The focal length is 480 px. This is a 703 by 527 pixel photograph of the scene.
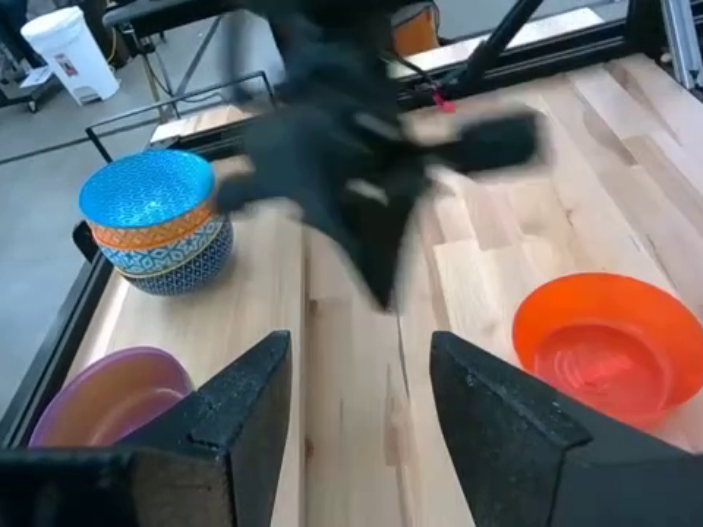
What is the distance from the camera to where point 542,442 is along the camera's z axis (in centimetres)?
6.4

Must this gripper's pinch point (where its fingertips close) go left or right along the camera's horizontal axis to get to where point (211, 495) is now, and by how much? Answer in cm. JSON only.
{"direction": "left", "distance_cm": 1.8}

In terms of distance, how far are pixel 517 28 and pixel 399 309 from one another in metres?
0.43

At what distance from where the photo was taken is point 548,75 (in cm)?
66.5

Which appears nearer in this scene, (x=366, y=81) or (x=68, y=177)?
(x=366, y=81)

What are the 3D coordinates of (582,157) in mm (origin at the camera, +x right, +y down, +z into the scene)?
(251, -116, 536)

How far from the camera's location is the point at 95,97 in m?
3.51

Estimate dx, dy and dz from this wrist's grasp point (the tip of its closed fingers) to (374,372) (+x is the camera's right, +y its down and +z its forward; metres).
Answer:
(0.016, 0.074, 0.299)

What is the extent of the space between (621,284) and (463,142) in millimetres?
210

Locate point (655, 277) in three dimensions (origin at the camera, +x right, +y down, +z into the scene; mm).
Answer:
(253, 12, 412)

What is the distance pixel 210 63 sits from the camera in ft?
11.00

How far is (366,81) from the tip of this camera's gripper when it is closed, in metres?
0.17

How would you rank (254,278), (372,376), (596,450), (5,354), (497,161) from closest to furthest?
(596,450) → (497,161) → (372,376) → (254,278) → (5,354)

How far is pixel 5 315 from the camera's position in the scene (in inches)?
78.67

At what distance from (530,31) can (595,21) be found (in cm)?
8.7

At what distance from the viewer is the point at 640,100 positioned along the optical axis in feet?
1.91

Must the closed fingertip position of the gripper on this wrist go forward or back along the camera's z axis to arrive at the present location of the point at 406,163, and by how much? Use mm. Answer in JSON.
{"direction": "forward", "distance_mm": 136}

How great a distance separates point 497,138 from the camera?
0.703 ft

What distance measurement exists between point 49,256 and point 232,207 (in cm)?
241.3

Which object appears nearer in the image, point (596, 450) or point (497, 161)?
point (596, 450)

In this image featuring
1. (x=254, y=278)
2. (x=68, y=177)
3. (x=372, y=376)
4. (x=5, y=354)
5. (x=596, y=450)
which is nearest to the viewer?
(x=596, y=450)

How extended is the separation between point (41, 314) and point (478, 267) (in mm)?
2078

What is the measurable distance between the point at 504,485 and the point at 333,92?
201 mm

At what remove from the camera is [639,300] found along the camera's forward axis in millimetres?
356

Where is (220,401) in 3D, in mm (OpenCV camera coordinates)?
(-20, 21, 70)

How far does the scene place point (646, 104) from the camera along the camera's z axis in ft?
1.88
